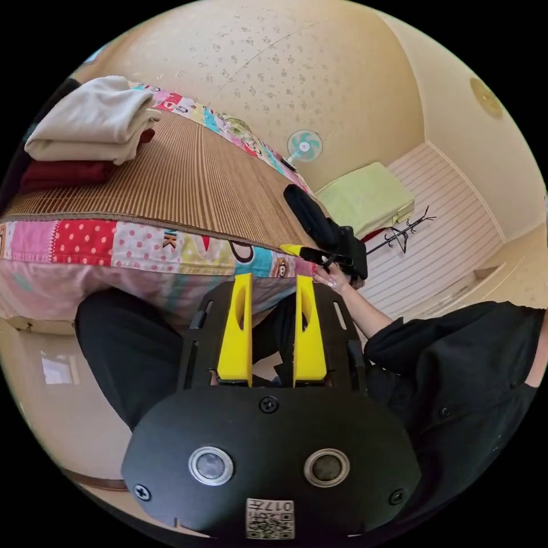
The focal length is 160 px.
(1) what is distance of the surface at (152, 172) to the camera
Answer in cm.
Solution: roughly 23.9 cm
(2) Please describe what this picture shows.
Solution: A fisheye view of a room shows a black gripper with yellow jaws in front of a bed with a brown slatted mat and a colourful patterned border, on which folded fabric is stacked, while a person in dark clothing is beside it.
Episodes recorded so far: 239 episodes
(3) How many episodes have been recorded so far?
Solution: 239 episodes
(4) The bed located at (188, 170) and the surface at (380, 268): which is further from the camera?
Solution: the surface at (380, 268)
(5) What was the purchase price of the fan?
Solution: The photo cannot show that.
